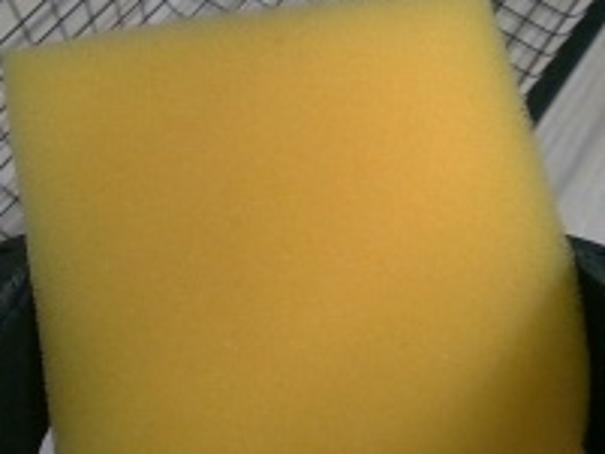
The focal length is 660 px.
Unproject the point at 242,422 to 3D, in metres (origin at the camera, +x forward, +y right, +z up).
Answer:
(0.074, -0.007, -0.022)

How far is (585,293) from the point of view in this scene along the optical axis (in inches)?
3.39

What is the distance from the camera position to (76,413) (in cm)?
7.4

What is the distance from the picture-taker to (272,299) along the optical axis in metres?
0.077

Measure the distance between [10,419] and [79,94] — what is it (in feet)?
0.131

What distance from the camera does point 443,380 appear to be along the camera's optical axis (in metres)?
0.079

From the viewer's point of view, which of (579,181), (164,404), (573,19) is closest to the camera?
(164,404)

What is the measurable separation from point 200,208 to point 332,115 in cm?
2.0

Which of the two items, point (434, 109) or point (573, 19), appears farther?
point (573, 19)

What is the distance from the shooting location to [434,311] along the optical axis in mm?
80

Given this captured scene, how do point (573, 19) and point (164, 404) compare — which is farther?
point (573, 19)

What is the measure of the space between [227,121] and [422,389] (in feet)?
0.131

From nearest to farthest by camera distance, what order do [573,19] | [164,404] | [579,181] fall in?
[164,404], [579,181], [573,19]

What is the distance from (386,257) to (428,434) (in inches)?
0.83

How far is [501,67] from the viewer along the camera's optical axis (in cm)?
9.0

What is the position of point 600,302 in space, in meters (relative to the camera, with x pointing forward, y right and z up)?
(0.084, 0.036, -0.009)

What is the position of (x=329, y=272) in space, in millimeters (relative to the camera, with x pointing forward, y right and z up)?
(79, 3, -5)

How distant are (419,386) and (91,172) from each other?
47mm

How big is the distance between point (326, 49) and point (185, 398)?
4.7cm

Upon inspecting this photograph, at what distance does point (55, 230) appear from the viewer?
77mm

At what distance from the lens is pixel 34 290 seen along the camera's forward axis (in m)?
0.078

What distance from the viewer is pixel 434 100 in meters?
0.085
